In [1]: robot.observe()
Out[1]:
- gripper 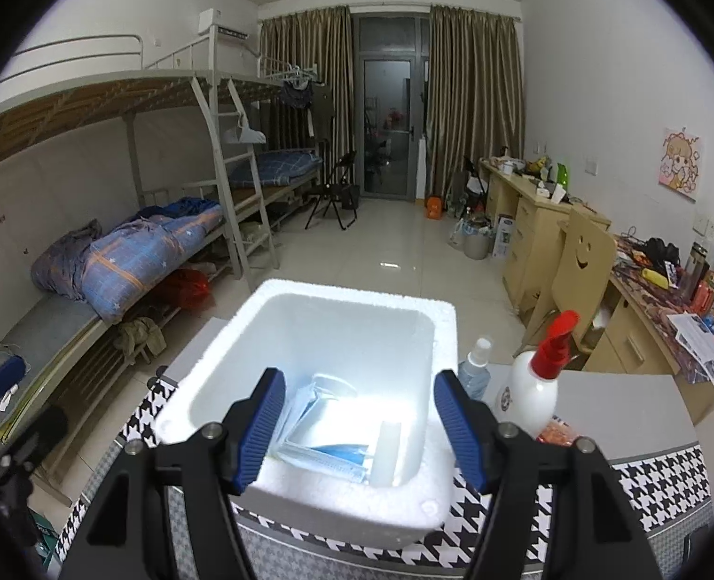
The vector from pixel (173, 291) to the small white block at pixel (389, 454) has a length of 1.73 meters.
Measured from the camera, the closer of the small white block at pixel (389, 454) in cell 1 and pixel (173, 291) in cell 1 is the small white block at pixel (389, 454) in cell 1.
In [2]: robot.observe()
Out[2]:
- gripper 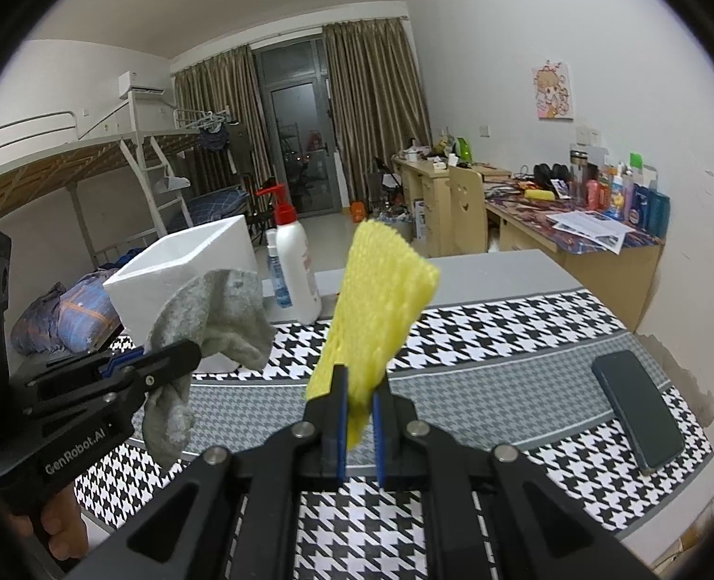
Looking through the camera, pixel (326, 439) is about 0.08 meters away.
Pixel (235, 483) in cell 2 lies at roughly 0.06 meters from the camera.
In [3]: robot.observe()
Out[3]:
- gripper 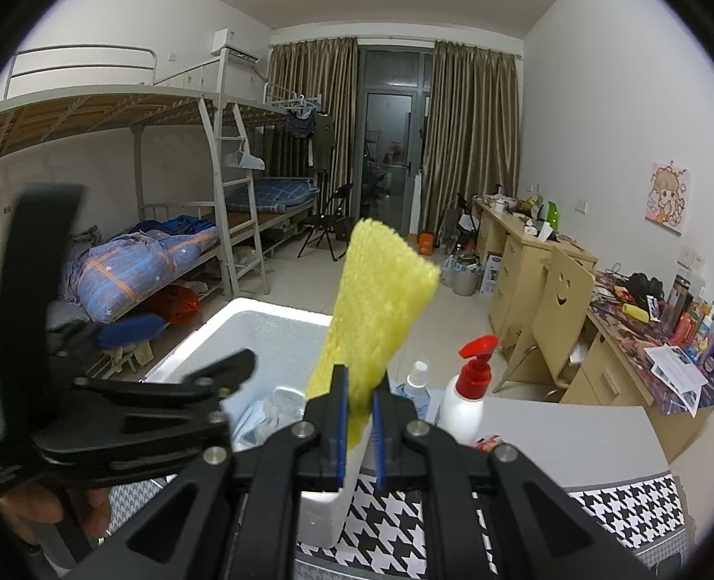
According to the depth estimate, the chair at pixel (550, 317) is 0.97 meters from the camera.
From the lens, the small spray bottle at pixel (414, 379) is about 0.28 meters away.
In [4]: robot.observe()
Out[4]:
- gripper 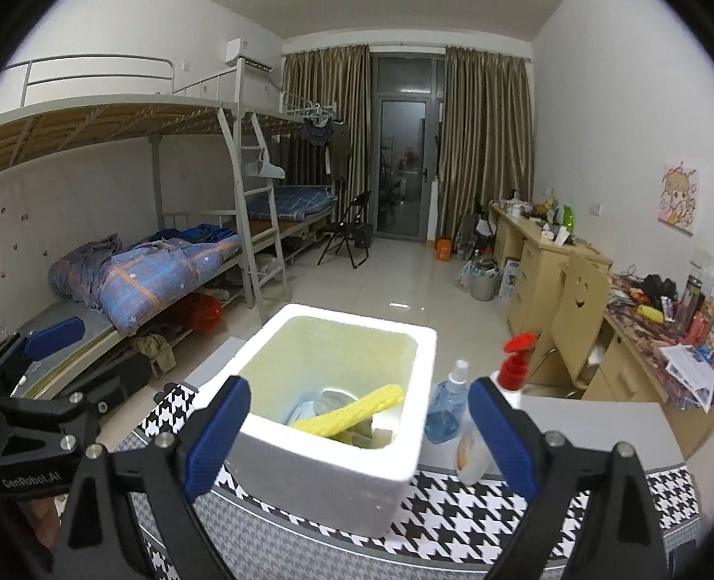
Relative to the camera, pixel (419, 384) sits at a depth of 0.22 meters.
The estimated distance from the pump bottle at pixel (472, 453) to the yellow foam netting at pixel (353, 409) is 0.14 meters.
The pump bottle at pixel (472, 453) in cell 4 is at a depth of 0.26 meters.
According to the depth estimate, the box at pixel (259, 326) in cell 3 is 0.29 meters from the camera.
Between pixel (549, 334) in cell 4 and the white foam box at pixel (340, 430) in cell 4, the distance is 1.37 meters.
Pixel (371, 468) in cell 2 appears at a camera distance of 0.21 meters.
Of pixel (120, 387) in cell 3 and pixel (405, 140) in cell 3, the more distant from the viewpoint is pixel (405, 140) in cell 3.
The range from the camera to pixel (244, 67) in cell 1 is 2.65 meters.
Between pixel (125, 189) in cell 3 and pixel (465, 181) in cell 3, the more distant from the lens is pixel (465, 181) in cell 3.
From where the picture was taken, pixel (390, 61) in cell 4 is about 2.94 meters away.
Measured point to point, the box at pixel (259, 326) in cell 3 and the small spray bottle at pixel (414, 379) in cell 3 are 0.17 meters apart.
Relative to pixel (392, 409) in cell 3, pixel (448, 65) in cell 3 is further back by 2.52 meters.
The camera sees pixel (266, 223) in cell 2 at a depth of 3.20 meters.
